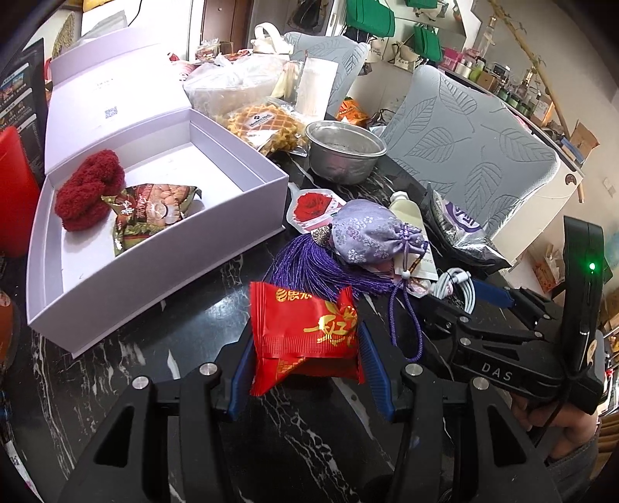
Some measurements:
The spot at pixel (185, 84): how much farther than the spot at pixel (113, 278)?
0.129 meters more distance.

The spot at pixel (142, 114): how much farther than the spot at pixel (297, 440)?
0.089 meters more distance.

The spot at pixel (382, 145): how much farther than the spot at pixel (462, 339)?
0.138 meters more distance.

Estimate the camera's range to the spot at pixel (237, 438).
Its depth is about 0.111 meters.

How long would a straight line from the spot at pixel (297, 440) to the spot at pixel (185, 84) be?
Straight line: 0.420 meters.

